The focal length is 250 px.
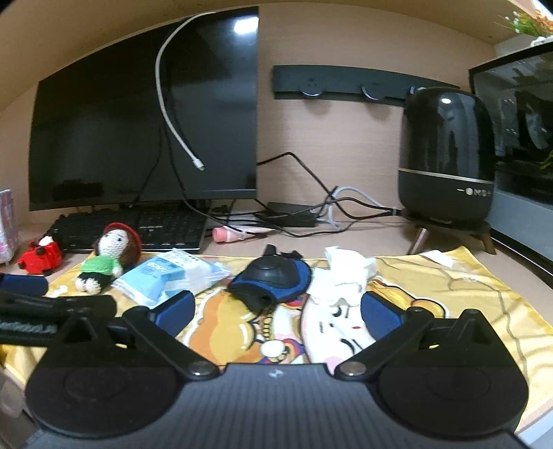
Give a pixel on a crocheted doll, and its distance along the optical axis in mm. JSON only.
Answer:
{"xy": [106, 262], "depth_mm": 313}

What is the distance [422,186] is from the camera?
15.30 inches

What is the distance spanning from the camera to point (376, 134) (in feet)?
1.822

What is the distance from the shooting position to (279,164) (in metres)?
0.595

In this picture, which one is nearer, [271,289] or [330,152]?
[271,289]

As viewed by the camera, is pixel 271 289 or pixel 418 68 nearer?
pixel 271 289

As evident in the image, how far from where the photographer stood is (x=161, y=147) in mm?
457

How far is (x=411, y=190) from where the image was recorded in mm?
412

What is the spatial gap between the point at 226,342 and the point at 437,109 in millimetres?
478

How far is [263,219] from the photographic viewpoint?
56.0 cm

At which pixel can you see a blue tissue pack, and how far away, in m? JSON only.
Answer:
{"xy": [166, 276], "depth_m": 0.269}

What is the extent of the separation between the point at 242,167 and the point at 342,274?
0.261m

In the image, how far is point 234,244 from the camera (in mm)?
483

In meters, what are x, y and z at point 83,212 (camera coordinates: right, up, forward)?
(-0.504, 0.053, 0.530)

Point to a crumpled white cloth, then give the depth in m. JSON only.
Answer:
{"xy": [346, 265], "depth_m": 0.311}

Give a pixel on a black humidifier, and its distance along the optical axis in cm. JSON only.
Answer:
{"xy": [446, 155], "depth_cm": 35.9}

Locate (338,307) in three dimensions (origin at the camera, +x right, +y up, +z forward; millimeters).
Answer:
(69, -83, 275)

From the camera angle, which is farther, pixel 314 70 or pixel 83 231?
pixel 314 70

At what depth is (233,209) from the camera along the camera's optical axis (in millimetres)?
607

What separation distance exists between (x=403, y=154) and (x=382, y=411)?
19.03 inches

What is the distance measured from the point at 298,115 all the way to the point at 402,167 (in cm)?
26.8

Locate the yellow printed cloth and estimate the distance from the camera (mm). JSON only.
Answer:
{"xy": [449, 287], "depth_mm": 293}
